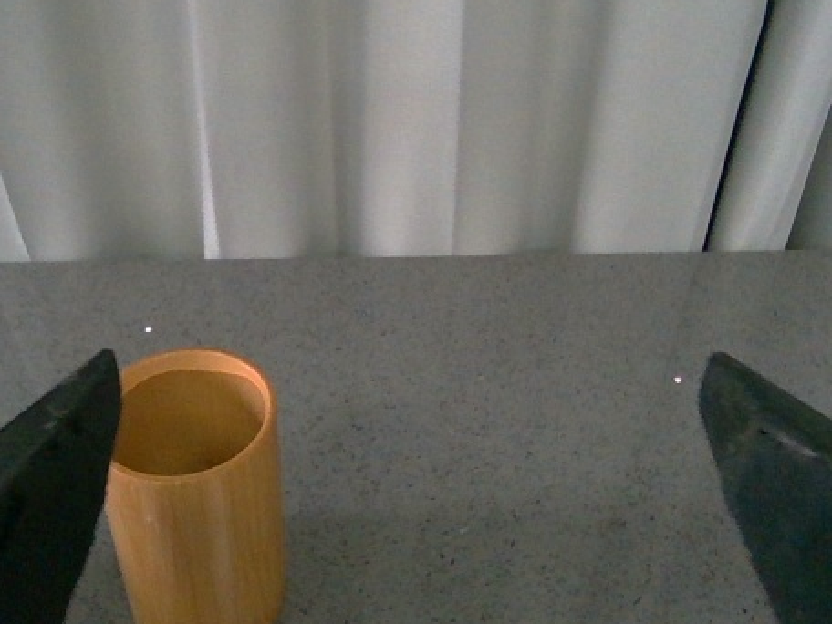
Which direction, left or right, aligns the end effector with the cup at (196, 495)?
left

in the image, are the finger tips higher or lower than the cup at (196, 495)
higher

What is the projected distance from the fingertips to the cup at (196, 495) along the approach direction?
0.11 metres

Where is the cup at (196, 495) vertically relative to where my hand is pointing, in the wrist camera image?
down by 0.17 metres

